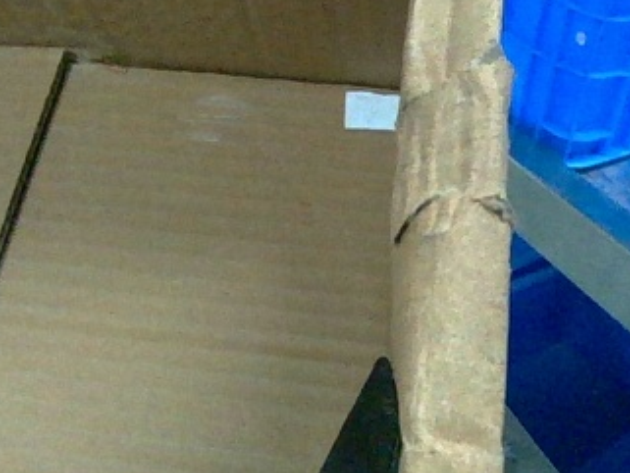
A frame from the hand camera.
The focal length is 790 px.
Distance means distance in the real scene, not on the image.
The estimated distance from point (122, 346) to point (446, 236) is 21.7 centimeters.
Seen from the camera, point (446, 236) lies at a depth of 7.4 centimeters.
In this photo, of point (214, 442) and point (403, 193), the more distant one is point (214, 442).
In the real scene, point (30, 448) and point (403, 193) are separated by 21.6 centimeters, point to point.
